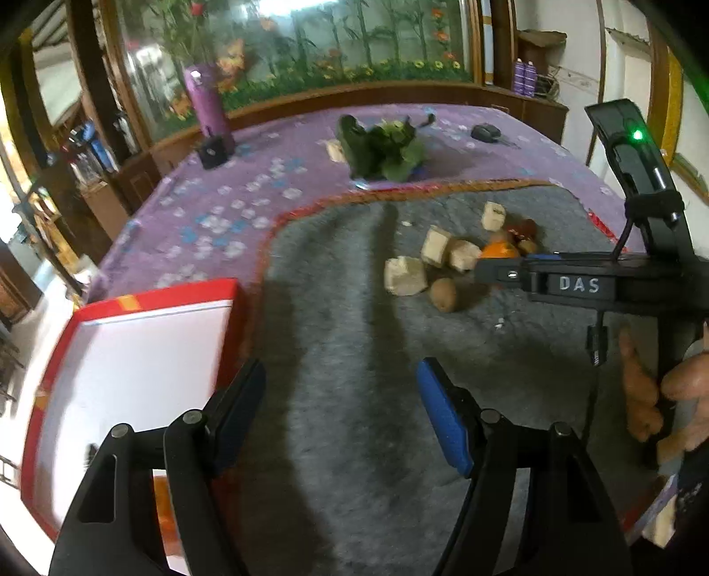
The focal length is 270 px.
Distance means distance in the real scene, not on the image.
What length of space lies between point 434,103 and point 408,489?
4.980 ft

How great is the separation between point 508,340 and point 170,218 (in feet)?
1.464

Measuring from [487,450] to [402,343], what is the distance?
0.114 meters

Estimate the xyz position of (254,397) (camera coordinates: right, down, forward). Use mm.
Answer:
(-33, 41, 95)

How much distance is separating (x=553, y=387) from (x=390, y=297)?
0.134m

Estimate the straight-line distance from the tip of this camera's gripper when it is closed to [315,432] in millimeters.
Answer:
44

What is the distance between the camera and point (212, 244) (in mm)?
285

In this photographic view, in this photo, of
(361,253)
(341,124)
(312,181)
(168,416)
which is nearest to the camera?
(168,416)

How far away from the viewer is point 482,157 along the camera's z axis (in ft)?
1.131

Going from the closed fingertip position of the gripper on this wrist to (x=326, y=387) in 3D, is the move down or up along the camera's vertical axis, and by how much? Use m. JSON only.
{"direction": "down", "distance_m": 0.021}

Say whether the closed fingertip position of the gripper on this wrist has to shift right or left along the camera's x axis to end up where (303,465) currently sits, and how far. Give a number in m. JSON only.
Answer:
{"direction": "left", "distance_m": 0.020}

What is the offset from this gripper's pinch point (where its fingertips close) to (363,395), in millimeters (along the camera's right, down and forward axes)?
(13, 23, 13)

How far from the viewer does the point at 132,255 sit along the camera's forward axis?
0.305m

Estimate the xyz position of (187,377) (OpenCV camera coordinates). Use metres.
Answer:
(-0.112, 0.063, 0.171)

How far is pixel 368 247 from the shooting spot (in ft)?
0.720

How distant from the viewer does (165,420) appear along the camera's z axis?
0.147 meters

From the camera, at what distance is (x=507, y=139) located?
0.395 meters

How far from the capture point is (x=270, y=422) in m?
0.141

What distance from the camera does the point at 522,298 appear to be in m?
0.178

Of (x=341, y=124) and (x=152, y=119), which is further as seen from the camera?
(x=152, y=119)

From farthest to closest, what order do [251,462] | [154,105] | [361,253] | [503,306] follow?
[154,105] → [361,253] → [503,306] → [251,462]

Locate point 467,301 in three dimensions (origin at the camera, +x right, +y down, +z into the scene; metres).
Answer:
(0.091, 0.008, 0.183)

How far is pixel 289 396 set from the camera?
15.1 cm

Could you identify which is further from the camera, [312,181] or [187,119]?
[187,119]

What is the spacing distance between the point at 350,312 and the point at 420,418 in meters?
0.085

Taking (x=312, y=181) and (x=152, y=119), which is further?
(x=152, y=119)

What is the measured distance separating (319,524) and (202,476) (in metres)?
0.094
